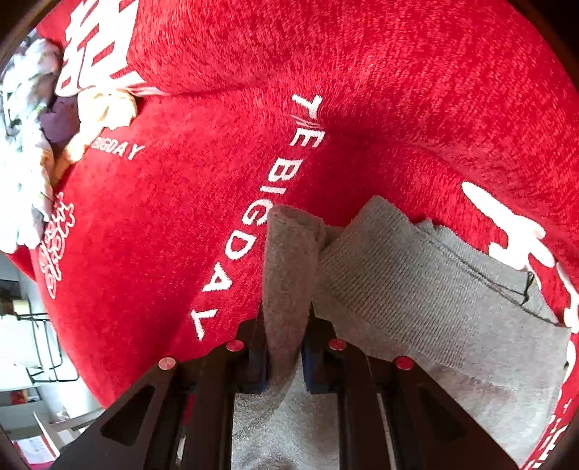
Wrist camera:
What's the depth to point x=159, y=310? 0.193 m
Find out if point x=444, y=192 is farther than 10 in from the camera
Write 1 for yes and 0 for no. 0
